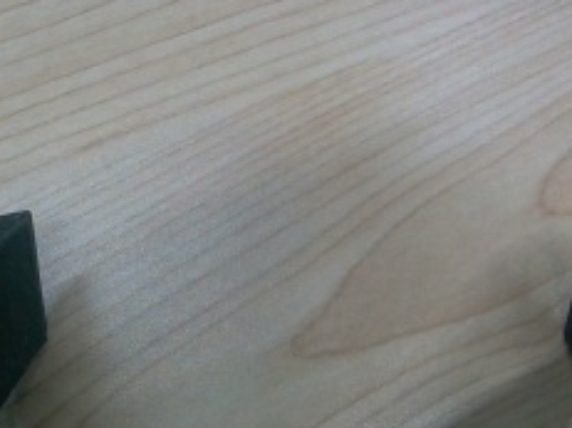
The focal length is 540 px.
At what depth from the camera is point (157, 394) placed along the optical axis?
0.097m

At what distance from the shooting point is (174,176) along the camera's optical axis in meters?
0.116

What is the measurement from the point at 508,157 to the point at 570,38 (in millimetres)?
39

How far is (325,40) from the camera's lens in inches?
5.22

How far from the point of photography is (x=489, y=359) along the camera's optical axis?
0.335ft

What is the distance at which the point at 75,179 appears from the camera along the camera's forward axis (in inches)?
4.52

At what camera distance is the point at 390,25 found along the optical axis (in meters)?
0.135

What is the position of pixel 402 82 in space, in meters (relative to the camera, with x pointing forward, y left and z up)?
(0.128, -0.027, 0.031)

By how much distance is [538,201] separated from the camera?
0.116 metres

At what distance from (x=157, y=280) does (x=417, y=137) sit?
65 millimetres

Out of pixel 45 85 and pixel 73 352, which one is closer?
pixel 73 352

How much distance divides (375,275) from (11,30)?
0.107m

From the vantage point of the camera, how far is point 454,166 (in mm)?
119

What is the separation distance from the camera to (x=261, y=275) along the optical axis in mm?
108

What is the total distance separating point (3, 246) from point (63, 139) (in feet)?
0.159

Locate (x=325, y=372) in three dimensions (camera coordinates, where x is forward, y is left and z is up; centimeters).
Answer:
(10.0, -0.7, -2.9)

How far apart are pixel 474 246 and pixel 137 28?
0.310 ft

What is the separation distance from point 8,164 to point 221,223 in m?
0.050

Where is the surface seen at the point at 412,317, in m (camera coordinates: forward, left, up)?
(0.105, -0.024, -0.020)

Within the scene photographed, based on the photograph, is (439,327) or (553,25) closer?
(439,327)

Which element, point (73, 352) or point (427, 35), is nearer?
point (73, 352)
